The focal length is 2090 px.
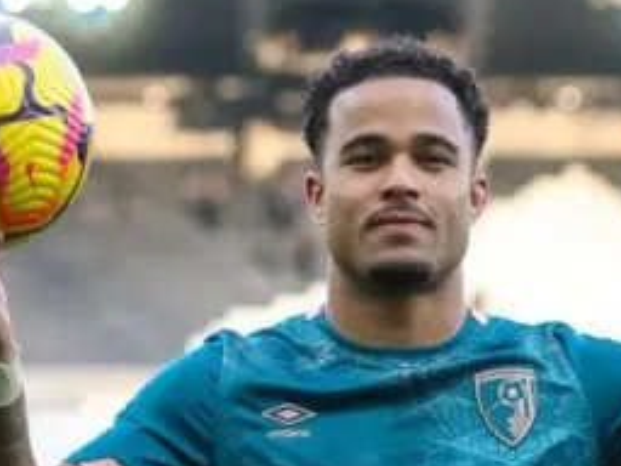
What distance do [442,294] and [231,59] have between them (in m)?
29.0

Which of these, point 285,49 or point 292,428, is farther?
point 285,49

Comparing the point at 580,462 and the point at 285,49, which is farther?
the point at 285,49

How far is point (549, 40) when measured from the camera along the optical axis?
3198 cm

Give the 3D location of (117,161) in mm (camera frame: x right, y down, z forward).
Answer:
(-3001, -1118, 32904)

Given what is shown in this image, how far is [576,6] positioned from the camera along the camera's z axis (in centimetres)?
3104

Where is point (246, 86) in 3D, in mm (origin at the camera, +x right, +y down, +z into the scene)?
(-1003, -2298, 32848)

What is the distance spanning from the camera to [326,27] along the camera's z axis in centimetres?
3119

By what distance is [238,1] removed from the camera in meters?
31.1

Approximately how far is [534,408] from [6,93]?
3.56 feet

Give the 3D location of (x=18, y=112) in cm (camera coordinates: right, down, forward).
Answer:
(-51, -21, 372)

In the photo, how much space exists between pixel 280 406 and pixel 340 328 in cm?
19

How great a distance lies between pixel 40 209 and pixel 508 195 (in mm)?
27869

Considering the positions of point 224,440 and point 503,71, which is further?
point 503,71

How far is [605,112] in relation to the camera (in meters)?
33.0

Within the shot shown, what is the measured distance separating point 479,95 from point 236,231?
88.7 ft

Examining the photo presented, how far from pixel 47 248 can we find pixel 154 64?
3.75 meters

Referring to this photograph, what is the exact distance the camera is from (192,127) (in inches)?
1303

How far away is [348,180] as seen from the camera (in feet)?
12.1

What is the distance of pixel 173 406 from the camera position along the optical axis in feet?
12.1

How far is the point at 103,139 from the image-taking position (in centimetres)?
3326
